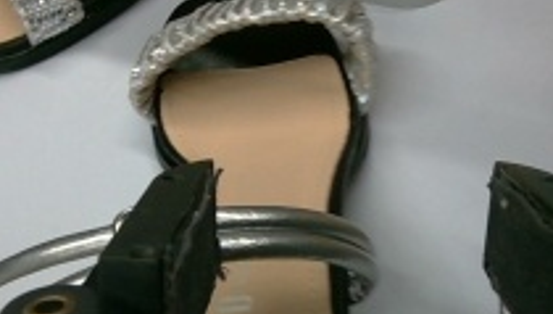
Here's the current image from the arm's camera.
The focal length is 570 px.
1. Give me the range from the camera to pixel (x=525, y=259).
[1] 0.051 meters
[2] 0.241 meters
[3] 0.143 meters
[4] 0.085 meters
4
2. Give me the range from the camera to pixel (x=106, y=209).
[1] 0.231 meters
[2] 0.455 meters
1
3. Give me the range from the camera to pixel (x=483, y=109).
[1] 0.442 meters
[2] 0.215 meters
2
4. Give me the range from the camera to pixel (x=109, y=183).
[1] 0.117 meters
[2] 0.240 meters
2
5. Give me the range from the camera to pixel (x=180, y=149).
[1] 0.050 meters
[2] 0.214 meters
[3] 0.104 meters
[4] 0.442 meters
2
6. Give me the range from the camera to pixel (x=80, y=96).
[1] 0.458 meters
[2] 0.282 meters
2
